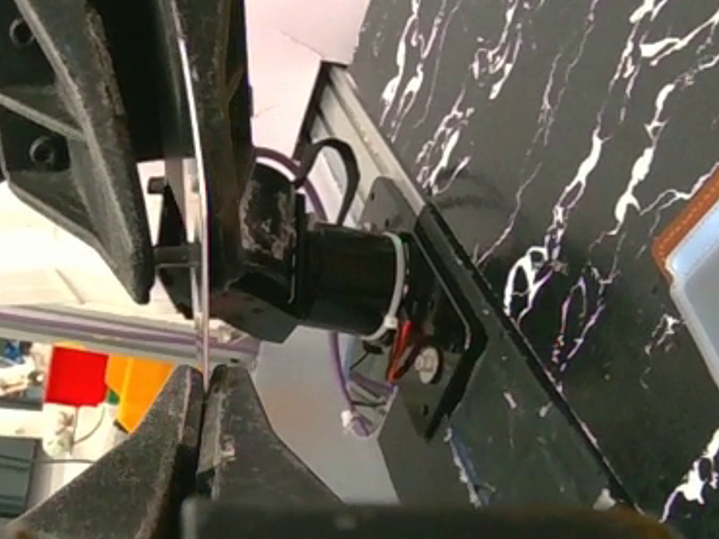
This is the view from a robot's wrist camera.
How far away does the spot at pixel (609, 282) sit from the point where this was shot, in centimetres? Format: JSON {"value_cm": 33.2}
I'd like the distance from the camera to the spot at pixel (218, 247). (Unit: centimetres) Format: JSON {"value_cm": 15.7}
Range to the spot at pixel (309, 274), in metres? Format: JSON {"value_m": 0.464}
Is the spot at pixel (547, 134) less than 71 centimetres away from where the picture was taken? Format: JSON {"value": true}
